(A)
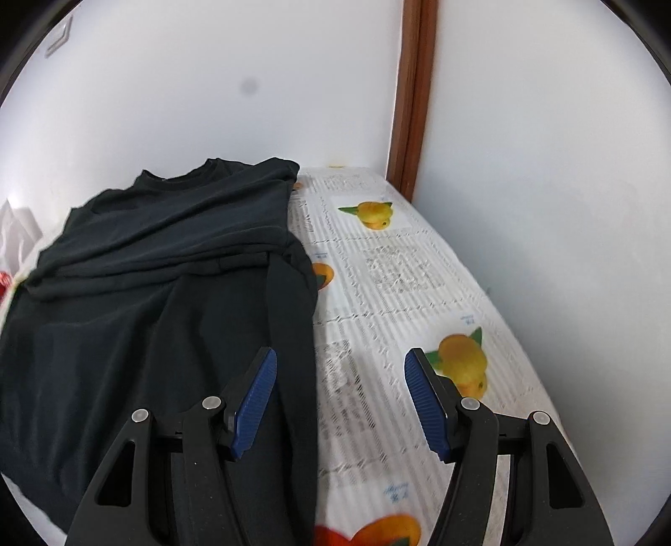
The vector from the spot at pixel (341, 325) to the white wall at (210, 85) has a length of 51.9 centimeters.
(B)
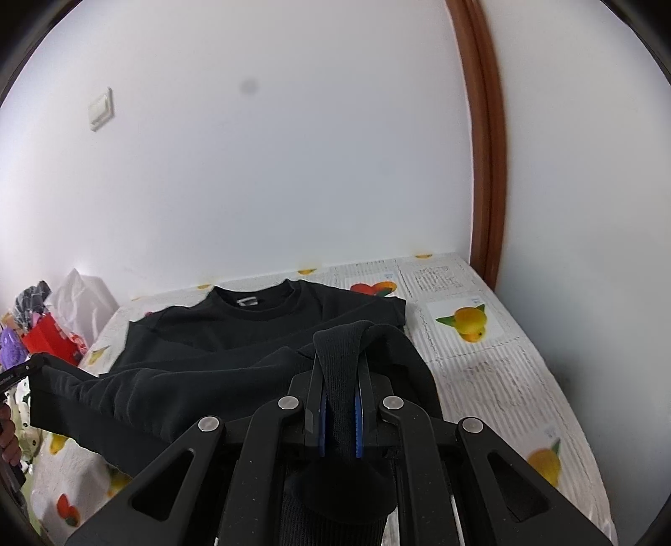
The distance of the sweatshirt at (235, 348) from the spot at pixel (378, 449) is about 35.3 centimeters.
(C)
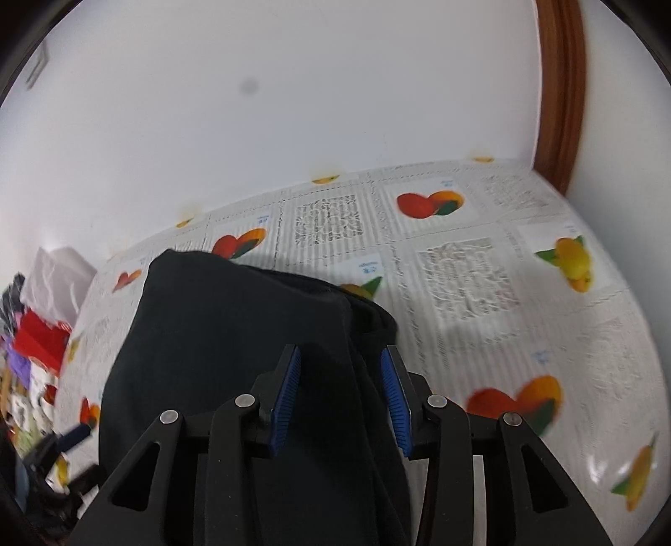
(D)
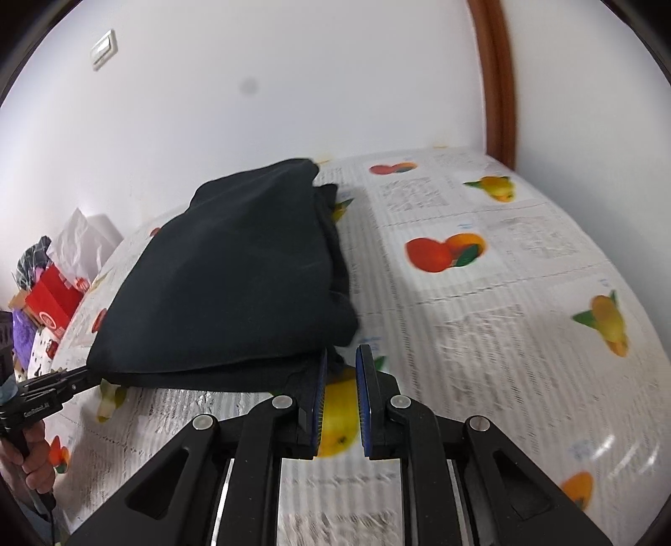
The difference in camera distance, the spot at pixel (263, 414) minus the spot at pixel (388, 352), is -10.6 centimeters.
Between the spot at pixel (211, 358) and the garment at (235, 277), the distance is 5.5 centimeters.
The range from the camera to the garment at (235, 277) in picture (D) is 15.9 centimeters.
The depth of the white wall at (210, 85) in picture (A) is 34.6 centimeters.
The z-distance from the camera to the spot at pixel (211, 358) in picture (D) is 13.2 centimeters.
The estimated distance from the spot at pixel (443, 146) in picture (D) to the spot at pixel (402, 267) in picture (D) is 42.6 centimeters.
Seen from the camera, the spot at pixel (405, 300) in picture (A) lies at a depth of 25.7 centimeters.
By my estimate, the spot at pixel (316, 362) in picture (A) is 20.3 centimeters from the camera.
